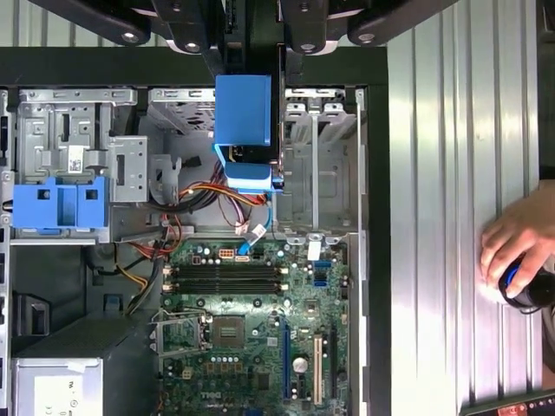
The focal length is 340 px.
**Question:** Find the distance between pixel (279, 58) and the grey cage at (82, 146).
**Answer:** 25.8 cm.

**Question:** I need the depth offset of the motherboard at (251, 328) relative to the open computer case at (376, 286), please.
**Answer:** 15.3 cm.

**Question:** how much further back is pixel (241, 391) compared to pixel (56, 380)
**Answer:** 14.0 cm.

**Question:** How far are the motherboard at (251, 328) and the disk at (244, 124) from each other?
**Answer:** 38.6 cm.

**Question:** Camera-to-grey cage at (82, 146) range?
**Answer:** 31.0 cm.

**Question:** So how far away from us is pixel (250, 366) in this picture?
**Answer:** 44.9 cm.

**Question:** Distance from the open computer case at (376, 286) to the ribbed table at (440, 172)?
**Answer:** 25.7 cm.

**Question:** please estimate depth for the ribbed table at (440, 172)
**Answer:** 47.8 cm.

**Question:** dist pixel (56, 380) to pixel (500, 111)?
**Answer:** 61.7 cm.

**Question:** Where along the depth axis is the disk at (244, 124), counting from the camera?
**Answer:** 11.6 cm.

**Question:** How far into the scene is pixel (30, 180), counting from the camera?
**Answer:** 30.9 cm.

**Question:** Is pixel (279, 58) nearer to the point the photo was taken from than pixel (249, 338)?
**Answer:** Yep.

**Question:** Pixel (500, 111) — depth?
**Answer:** 47.9 cm.

